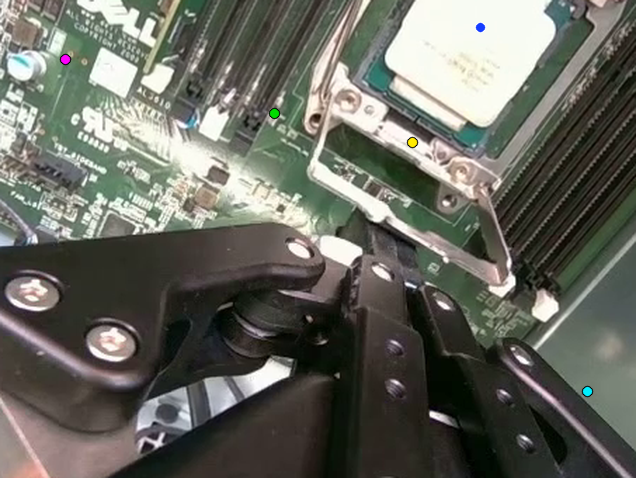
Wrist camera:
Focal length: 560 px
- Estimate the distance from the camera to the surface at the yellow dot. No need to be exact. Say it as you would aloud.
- nineteen centimetres
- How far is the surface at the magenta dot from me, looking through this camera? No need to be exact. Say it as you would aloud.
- nineteen centimetres
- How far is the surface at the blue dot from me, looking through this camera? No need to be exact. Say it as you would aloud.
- seventeen centimetres
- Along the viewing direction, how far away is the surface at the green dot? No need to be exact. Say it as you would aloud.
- twenty centimetres
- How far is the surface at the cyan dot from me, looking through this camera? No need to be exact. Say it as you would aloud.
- nineteen centimetres
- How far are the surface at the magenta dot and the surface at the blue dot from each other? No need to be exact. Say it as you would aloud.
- fourteen centimetres
